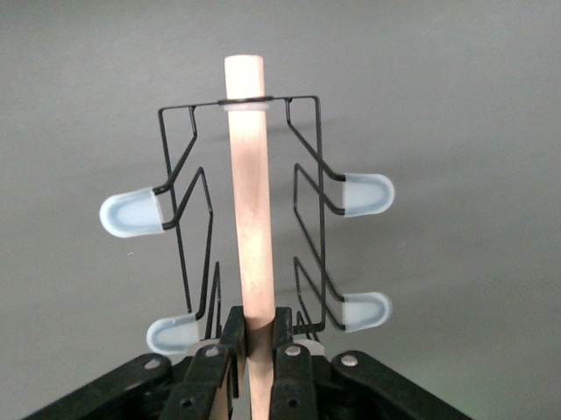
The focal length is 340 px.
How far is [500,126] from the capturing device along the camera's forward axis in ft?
1.55

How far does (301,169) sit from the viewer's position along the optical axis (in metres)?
0.46

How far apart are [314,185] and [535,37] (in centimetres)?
34.7

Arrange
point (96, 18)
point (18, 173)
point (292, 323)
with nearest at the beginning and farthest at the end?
point (292, 323) → point (96, 18) → point (18, 173)

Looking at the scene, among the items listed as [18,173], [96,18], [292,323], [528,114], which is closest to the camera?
[292,323]

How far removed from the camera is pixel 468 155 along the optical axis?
0.48 meters

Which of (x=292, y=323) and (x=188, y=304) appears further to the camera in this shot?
(x=188, y=304)

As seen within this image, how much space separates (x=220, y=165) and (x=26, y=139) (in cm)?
24.7

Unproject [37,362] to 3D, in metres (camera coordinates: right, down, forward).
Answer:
(-0.378, 0.230, 0.518)

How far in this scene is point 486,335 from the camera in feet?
1.86

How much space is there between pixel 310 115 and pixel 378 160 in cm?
11.4

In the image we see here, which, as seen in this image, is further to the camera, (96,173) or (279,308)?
(96,173)

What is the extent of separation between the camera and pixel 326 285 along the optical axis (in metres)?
0.52

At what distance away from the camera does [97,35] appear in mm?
405

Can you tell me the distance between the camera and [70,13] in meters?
0.40

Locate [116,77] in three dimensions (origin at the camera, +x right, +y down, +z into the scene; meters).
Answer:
(-0.208, -0.170, 0.419)

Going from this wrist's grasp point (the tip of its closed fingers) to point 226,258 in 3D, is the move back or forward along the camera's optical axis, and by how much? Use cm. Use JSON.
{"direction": "forward", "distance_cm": 33.2}

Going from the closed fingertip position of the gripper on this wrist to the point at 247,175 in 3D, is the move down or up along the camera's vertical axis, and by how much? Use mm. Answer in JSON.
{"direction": "up", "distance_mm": 76}

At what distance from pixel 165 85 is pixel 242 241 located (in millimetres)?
366

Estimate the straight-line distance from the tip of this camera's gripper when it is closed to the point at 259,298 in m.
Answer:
0.04

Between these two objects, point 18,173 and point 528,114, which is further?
point 528,114

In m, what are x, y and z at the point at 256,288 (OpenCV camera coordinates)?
(-0.011, 0.030, 0.135)

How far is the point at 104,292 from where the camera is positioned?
0.50 metres

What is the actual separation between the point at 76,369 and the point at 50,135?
360 millimetres

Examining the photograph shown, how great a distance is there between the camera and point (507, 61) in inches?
17.63

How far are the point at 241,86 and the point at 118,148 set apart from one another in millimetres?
386

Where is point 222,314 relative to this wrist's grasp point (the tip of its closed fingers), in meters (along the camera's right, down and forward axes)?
(-0.083, 0.093, 0.356)
